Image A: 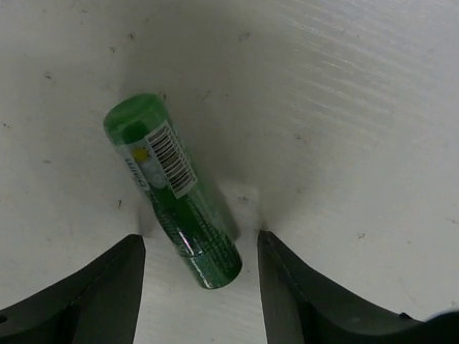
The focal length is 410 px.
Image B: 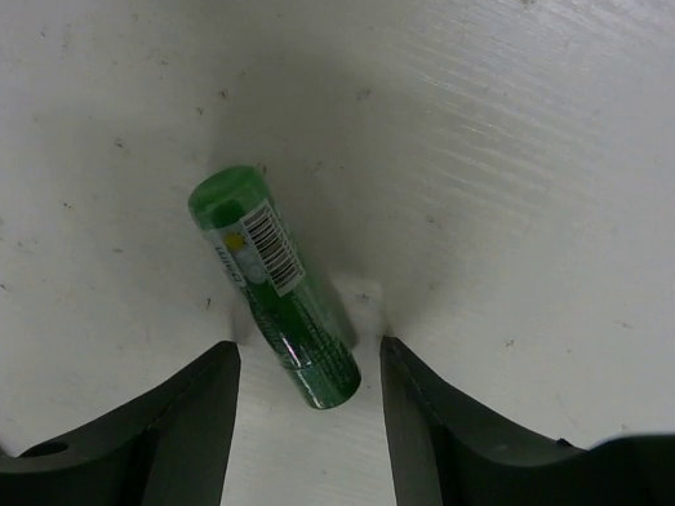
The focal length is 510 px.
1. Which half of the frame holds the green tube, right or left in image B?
Left.
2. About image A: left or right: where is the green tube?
Left.
